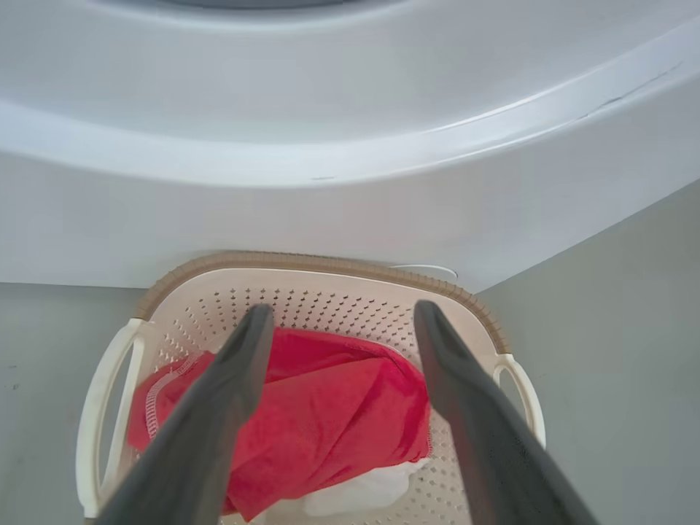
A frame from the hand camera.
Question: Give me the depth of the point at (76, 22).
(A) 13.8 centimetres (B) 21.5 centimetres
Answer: (A)

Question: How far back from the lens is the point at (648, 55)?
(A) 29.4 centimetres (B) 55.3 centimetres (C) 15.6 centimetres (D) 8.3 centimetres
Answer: (C)

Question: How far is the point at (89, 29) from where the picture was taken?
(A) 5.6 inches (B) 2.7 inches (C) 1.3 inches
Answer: (A)

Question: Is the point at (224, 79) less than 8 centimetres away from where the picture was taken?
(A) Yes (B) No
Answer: (B)

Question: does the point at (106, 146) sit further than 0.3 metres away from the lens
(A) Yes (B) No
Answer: (B)

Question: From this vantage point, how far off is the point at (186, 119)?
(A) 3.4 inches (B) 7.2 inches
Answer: (B)

